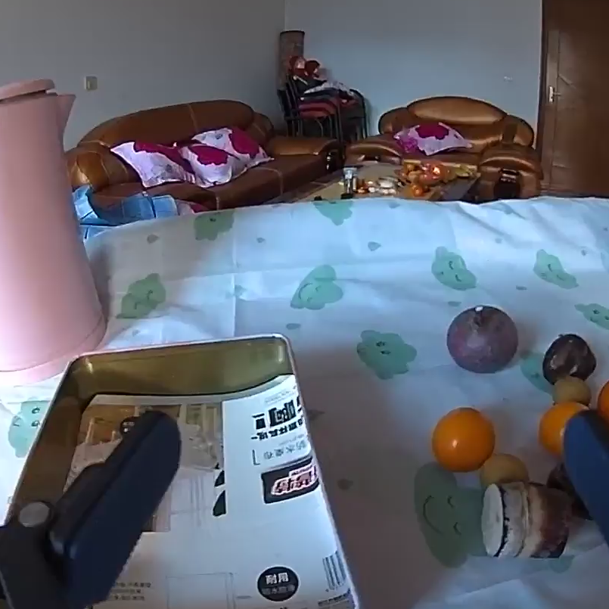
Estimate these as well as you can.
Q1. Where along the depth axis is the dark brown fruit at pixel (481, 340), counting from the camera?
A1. Close to 31.3 cm.

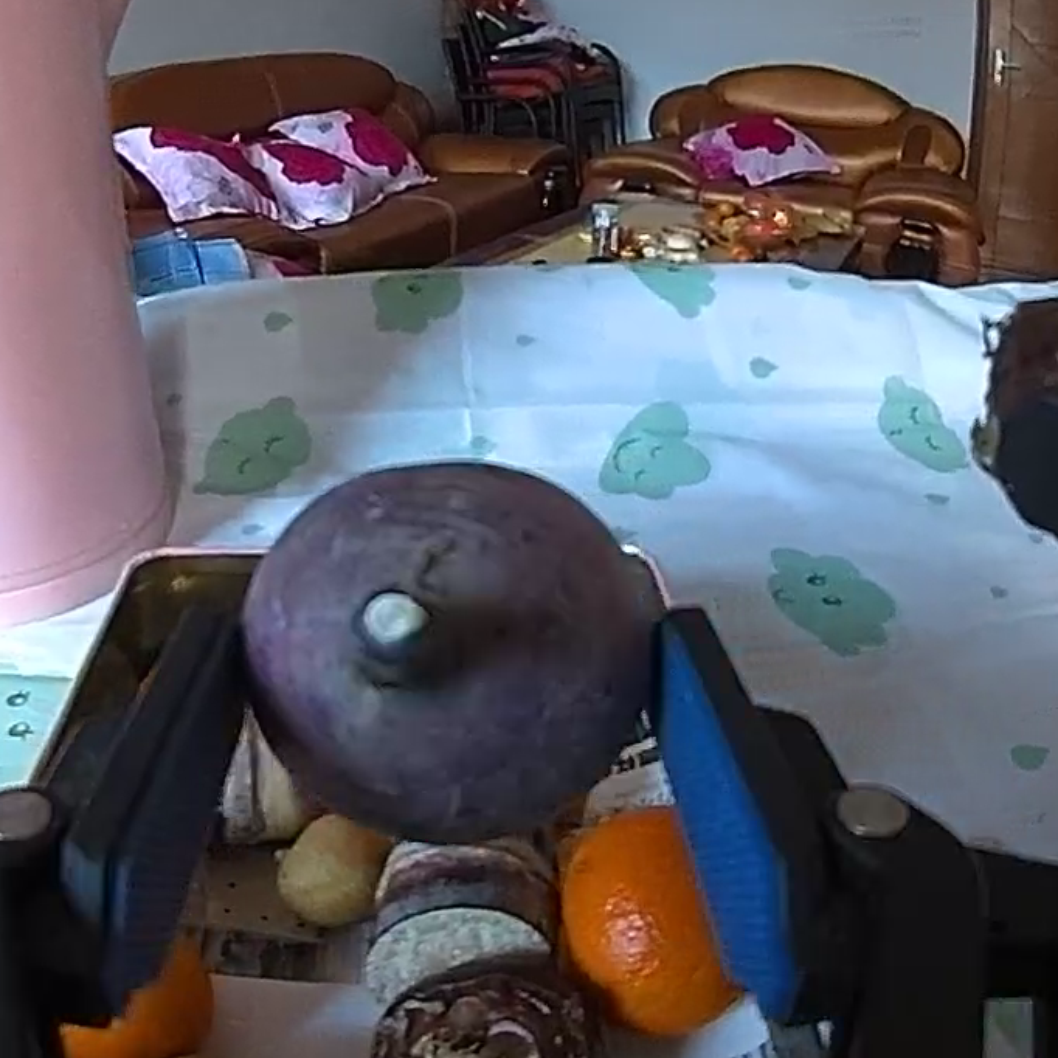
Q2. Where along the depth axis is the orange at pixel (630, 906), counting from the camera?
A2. Close to 15.3 cm.

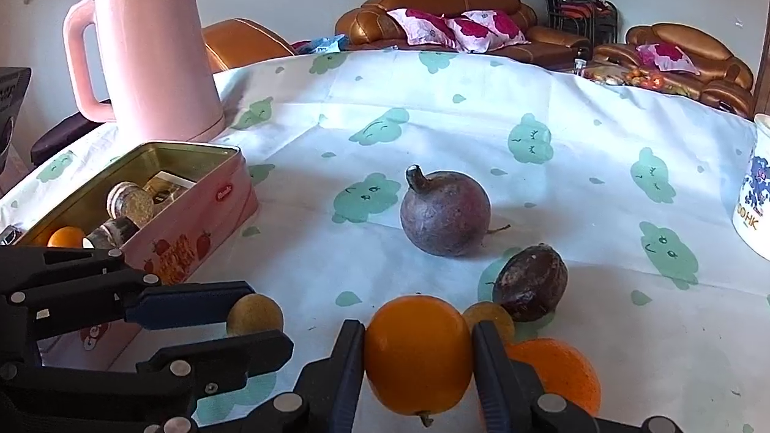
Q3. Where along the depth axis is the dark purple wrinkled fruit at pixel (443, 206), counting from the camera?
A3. Close to 19.7 cm.

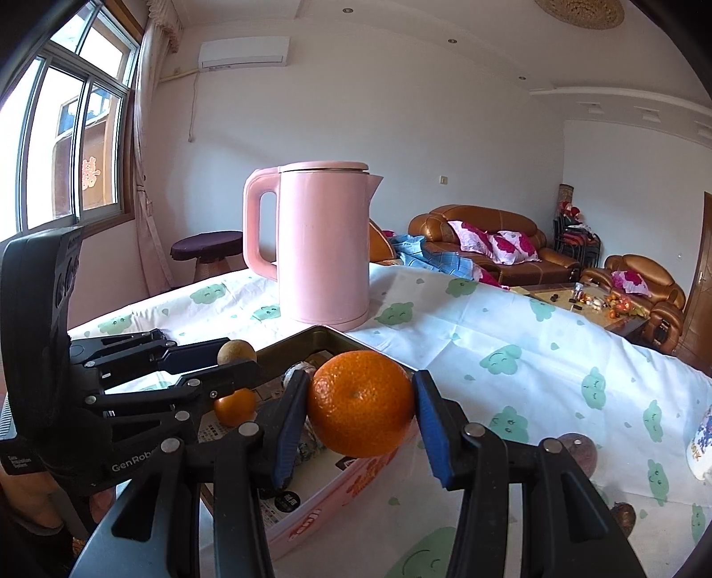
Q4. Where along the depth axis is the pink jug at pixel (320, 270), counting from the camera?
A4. Close to 34.9 cm.

